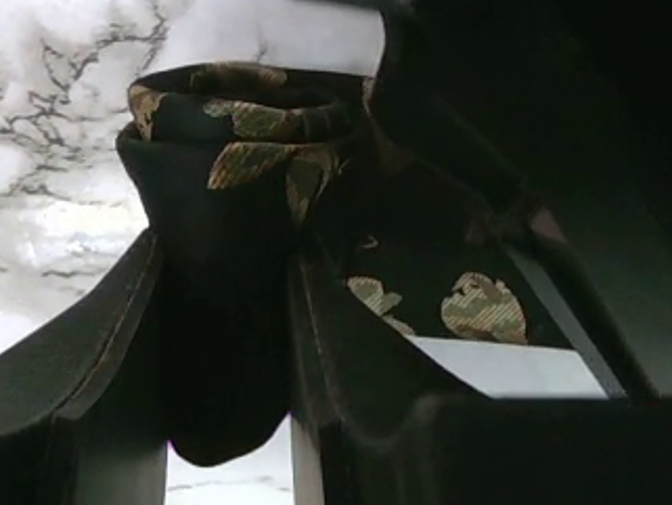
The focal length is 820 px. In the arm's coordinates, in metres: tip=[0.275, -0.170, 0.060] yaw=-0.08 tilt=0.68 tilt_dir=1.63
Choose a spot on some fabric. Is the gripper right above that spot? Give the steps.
Fabric: pixel (248, 158)
Going straight down, the gripper lands at: (230, 251)
Error right in the image: about 0.006 m
Error up in the image: about 0.023 m
Image right, in the arm's axes = (cos(yaw), sin(yaw)) = (cos(-0.08), sin(-0.08)) = (0.997, -0.080)
Image up, in the arm's axes = (-sin(yaw), cos(yaw)) = (0.080, 0.997)
Move = error right * image right + error up * image up = 0.006 * (0.997, -0.080) + 0.023 * (0.080, 0.997) = (0.008, 0.022) m
Target = tip + move = (0.275, -0.170) + (0.008, 0.022) = (0.283, -0.148) m
Distance to move = sqrt(0.008^2 + 0.022^2) = 0.023 m
Lined up (within 0.02 m)? 0.023 >= 0.02, so no
